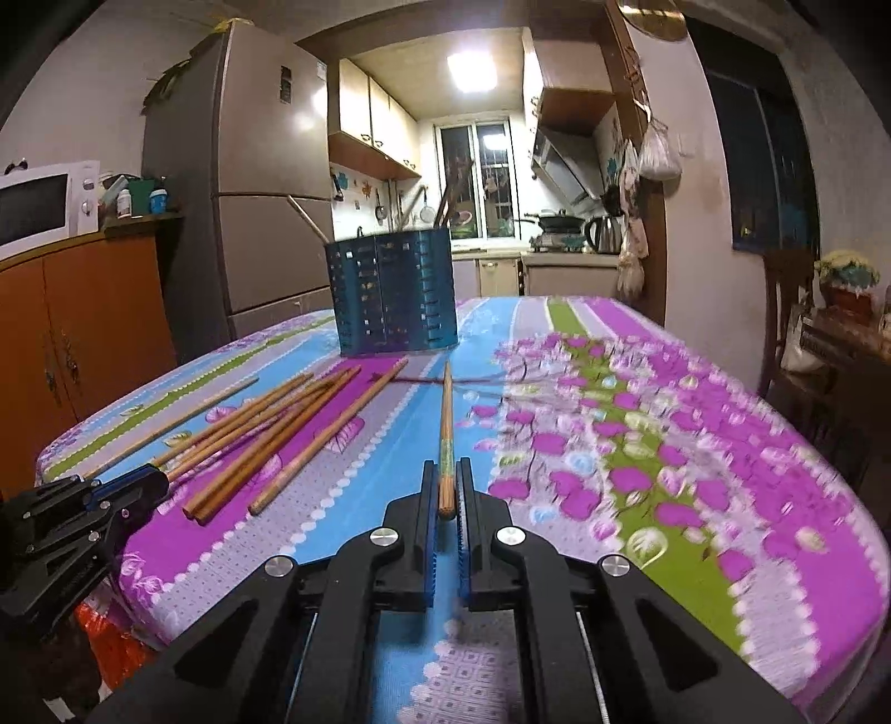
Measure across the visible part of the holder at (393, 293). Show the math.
True size ≈ 14.3 cm
Edges: (332, 300), (454, 286)
Size in the image = √((454 − 332)² + (300 − 286)²) = 123 px
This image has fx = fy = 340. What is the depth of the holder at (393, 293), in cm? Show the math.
Depth = focal length × true size ÷ size in the image = 340 × 14.3 ÷ 123 = 39.5 cm
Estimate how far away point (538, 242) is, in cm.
196.6
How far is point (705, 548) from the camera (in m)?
0.096
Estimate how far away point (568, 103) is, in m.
1.287
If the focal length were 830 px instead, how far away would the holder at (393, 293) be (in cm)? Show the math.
Depth = focal length × true size ÷ size in the image = 830 × 14.3 ÷ 123 = 96.5 cm
